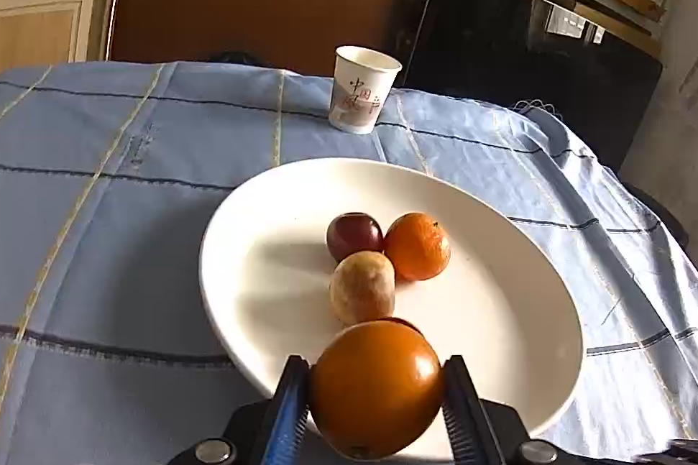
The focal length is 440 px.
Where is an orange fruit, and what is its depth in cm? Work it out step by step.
Position in the image: (418, 249)
Edge pixels: (399, 217), (434, 275)
Size in the image = sqrt((434 - 399)**2 + (275 - 217)**2) = 68 px
Real size ~ 4.5 cm
Depth = focal length * real size / size in the image = 440 * 4.5 / 68 = 29.1 cm
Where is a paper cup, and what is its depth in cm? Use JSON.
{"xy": [362, 80], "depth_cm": 43.5}
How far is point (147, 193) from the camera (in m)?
0.32
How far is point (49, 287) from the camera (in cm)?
22.6
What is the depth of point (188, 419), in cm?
20.2
